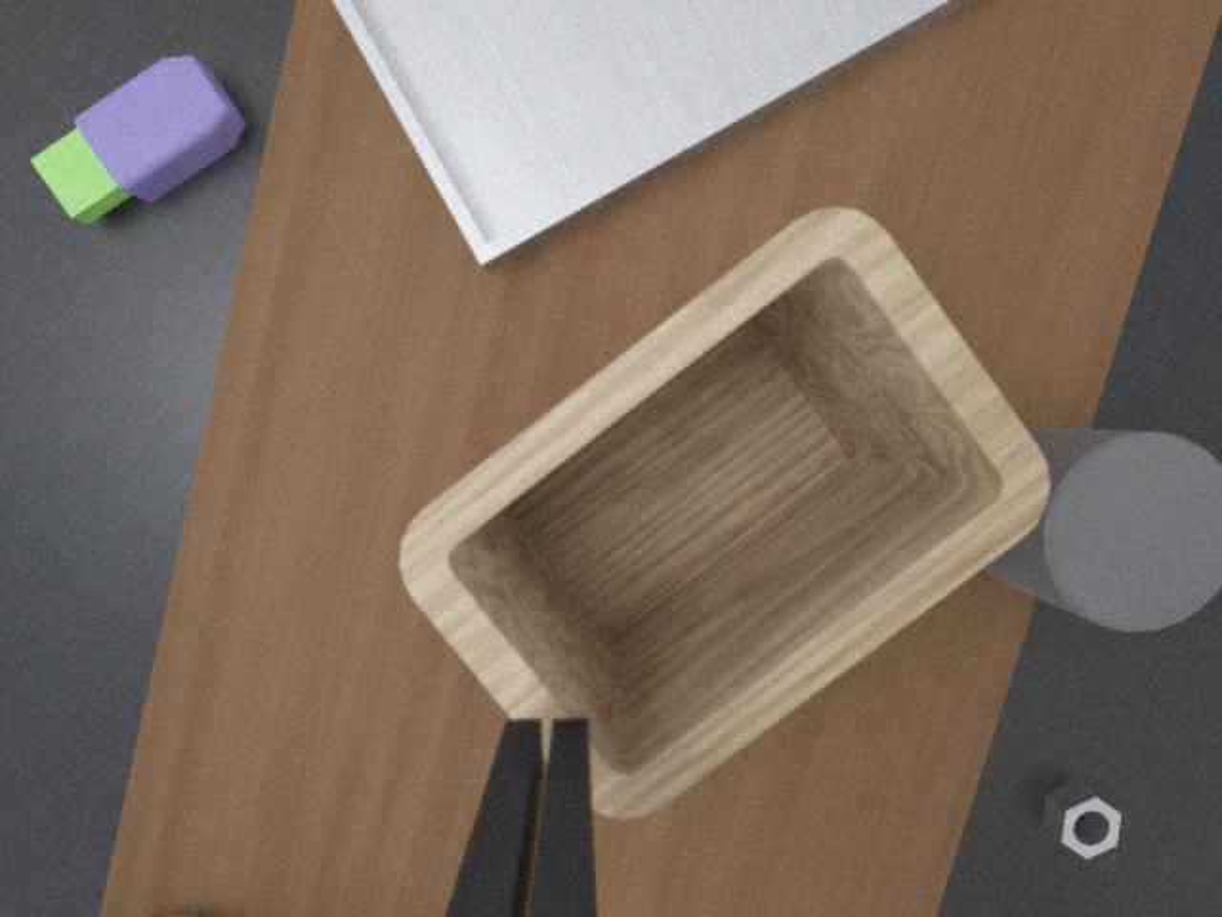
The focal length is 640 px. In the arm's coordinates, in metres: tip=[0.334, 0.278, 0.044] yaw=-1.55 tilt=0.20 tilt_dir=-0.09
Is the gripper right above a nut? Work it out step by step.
Nut: at (1091, 826)
Where the gripper would land: (553, 707)
Error right in the picture ~ 0.150 m
Error up in the picture ~ -0.074 m
Picture right, in the arm's axes = (cos(yaw), sin(yaw)) = (cos(-1.55), sin(-1.55)) = (0.021, -1.000)
Picture up, in the arm's axes = (-sin(yaw), cos(yaw)) = (1.000, 0.021)
Move = error right * picture right + error up * picture up = 0.150 * (0.021, -1.000) + (-0.074) * (1.000, 0.021) = (-0.071, -0.152) m
New position = tip + move = (0.334, 0.278) + (-0.071, -0.152) = (0.263, 0.126) m
Distance to move = sqrt((-0.071)**2 + (-0.152)**2) = 0.168 m
Lined up (within 0.02 m)? 0.168 >= 0.02, so no
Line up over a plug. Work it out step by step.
Plug: at (142, 140)
Where the gripper would land: (553, 707)
Error right in the picture ~ -0.102 m
Error up in the picture ~ 0.118 m
Picture right, in the arm's axes = (cos(yaw), sin(yaw)) = (cos(-1.55), sin(-1.55)) = (0.021, -1.000)
Picture up, in the arm's axes = (-sin(yaw), cos(yaw)) = (1.000, 0.021)
Move = error right * picture right + error up * picture up = -0.102 * (0.021, -1.000) + 0.118 * (1.000, 0.021) = (0.116, 0.104) m
New position = tip + move = (0.334, 0.278) + (0.116, 0.104) = (0.450, 0.382) m
Distance to move = sqrt(0.116**2 + 0.104**2) = 0.156 m
Already lined up (within 0.02 m)? 0.156 >= 0.02, so no
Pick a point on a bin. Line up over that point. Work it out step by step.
Bin: at (730, 512)
Where the gripper would land: (553, 707)
Error right in the picture ~ 0.044 m
Error up in the picture ~ 0.021 m
Picture right, in the arm's axes = (cos(yaw), sin(yaw)) = (cos(-1.55), sin(-1.55)) = (0.021, -1.000)
Picture up, in the arm's axes = (-sin(yaw), cos(yaw)) = (1.000, 0.021)
Move = error right * picture right + error up * picture up = 0.044 * (0.021, -1.000) + 0.021 * (1.000, 0.021) = (0.022, -0.044) m
New position = tip + move = (0.334, 0.278) + (0.022, -0.044) = (0.356, 0.234) m
Distance to move = sqrt(0.022**2 + (-0.044)**2) = 0.049 m
Already lined up (within 0.02 m)? 0.049 >= 0.02, so no
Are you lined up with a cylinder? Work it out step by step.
Cylinder: at (1121, 528)
Where the gripper would land: (553, 707)
Error right in the picture ~ 0.127 m
Error up in the picture ~ 0.021 m
Picture right, in the arm's axes = (cos(yaw), sin(yaw)) = (cos(-1.55), sin(-1.55)) = (0.021, -1.000)
Picture up, in the arm's axes = (-sin(yaw), cos(yaw)) = (1.000, 0.021)
Move = error right * picture right + error up * picture up = 0.127 * (0.021, -1.000) + 0.021 * (1.000, 0.021) = (0.024, -0.127) m
New position = tip + move = (0.334, 0.278) + (0.024, -0.127) = (0.358, 0.151) m
Distance to move = sqrt(0.024**2 + (-0.127)**2) = 0.129 m
Lined up (within 0.02 m)? 0.129 >= 0.02, so no
